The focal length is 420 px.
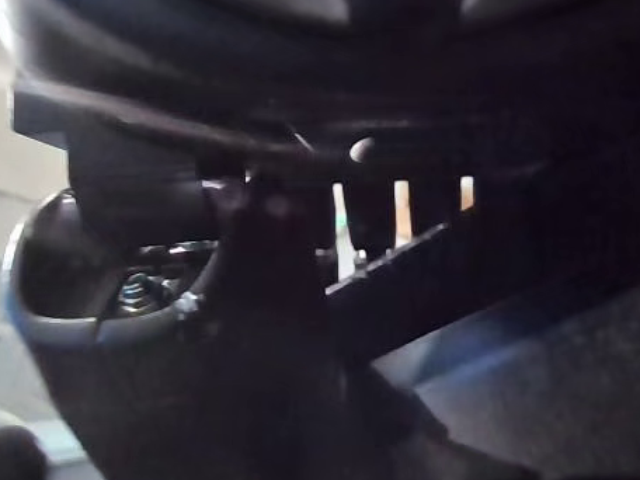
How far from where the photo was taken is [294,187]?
0.232 feet

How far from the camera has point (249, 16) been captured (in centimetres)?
5.4

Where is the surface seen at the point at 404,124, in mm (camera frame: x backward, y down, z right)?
(-63, -17, 13)

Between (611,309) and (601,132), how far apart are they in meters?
0.037

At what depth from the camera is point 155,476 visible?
6.7 centimetres

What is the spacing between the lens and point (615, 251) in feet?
0.254

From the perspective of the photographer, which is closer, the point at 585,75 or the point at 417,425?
the point at 585,75

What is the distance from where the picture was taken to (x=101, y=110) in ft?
0.216

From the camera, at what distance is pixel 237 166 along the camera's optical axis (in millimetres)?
69

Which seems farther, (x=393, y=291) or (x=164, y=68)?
(x=393, y=291)

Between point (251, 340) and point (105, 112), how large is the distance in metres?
0.040

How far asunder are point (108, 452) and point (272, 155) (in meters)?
0.051

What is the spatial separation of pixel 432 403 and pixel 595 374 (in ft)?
0.114

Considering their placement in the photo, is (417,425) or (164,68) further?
(417,425)

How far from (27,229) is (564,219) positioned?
0.322 ft

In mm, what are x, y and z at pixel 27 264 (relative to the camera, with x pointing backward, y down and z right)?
(-74, 4, -47)

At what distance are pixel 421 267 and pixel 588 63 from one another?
0.044 m

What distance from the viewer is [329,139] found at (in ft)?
0.217

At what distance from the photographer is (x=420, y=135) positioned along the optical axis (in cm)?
6.5

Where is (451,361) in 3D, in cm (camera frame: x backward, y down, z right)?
(-8.6, 2.5, 2.7)

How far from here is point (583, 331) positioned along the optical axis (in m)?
0.082
